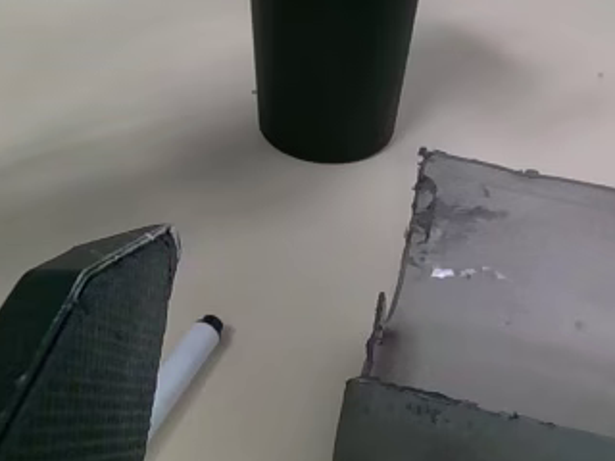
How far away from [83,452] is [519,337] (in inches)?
7.30

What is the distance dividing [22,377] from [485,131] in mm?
296

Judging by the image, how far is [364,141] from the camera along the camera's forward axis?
12.27 inches

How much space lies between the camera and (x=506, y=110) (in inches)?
13.77

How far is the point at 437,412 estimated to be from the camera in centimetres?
17.0

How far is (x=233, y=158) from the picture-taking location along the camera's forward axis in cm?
31.4

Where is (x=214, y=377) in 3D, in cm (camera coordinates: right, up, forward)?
(-2.6, -4.2, 22.3)

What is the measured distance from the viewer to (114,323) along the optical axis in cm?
8.1

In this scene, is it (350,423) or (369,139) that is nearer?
(350,423)

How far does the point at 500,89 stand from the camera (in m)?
0.367

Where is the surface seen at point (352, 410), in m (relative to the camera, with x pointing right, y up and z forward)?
(0.011, -0.041, 0.176)

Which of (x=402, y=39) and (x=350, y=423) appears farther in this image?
(x=402, y=39)

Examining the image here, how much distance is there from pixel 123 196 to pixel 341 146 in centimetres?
8.7

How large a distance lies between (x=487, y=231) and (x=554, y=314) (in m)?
0.035

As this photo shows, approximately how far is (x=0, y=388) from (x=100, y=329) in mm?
15

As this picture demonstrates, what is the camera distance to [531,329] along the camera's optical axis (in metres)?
0.239

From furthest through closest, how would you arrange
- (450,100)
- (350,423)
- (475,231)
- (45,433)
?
(450,100) > (475,231) > (350,423) > (45,433)

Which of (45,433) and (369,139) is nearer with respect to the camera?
(45,433)

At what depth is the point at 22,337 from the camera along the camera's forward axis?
6.8 centimetres

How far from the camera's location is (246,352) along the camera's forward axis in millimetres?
230

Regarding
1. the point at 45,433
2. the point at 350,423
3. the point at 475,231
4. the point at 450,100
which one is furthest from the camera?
the point at 450,100

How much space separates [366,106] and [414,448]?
15.9 cm

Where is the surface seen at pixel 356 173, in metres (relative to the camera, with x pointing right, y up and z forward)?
(0.020, 0.023, 0.308)
